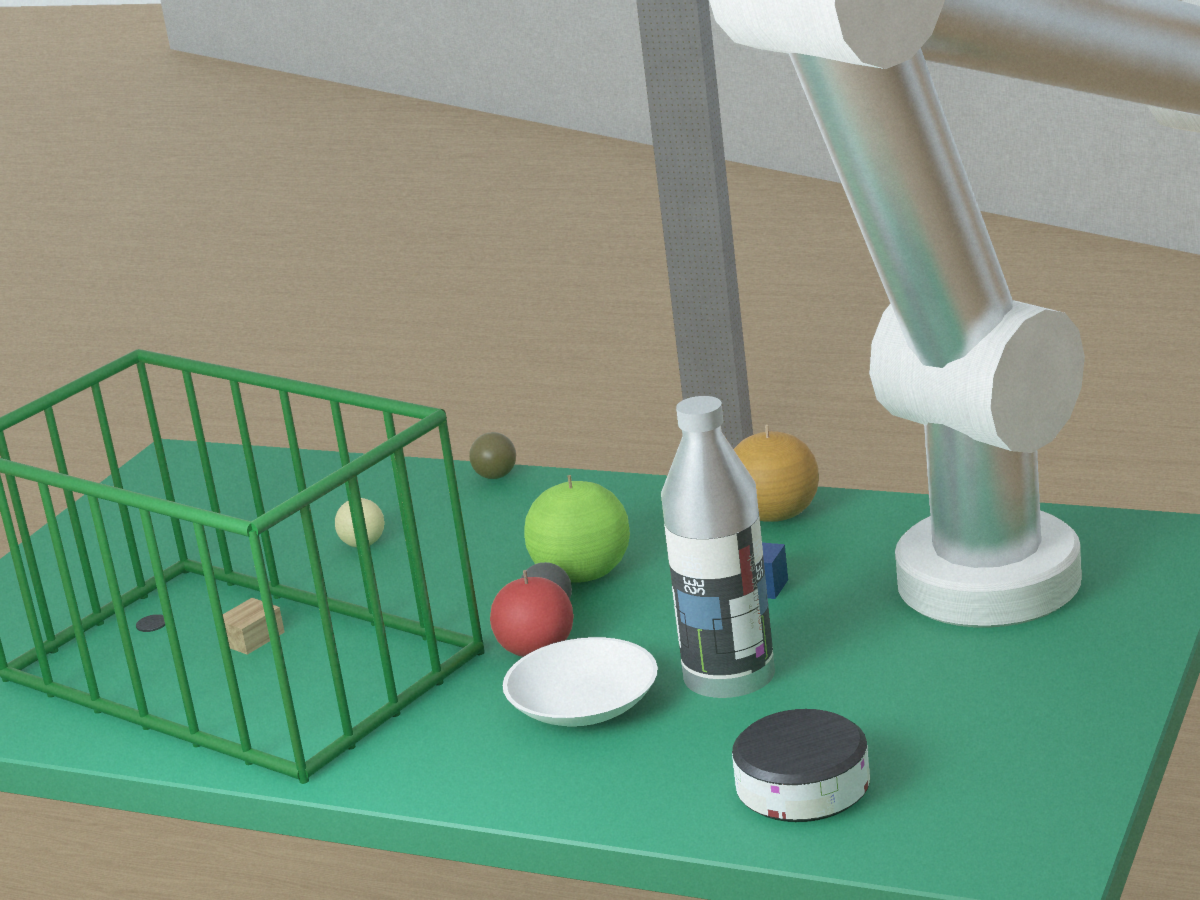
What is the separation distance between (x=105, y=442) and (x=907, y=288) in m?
0.640

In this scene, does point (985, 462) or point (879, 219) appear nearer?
point (879, 219)

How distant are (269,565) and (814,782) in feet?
1.795

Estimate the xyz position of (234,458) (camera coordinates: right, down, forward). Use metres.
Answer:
(-0.327, 0.008, 2.045)

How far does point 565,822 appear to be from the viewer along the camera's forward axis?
57.17 inches

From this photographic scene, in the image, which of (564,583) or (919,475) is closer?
(564,583)

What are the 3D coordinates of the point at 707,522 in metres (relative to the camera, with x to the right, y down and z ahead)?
(0.071, 0.048, 1.511)

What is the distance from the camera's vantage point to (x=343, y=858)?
2702 millimetres

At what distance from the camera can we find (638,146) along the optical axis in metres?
5.152

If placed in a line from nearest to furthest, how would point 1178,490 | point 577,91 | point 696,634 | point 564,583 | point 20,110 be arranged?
point 696,634
point 564,583
point 1178,490
point 577,91
point 20,110

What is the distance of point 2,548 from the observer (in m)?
3.610

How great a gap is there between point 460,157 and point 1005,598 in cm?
377.6

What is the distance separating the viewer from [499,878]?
2.626 metres

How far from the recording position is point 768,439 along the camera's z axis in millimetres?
1779

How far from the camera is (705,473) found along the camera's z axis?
1.508m

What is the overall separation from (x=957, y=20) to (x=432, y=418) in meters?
0.443

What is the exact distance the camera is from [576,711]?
156.7 cm
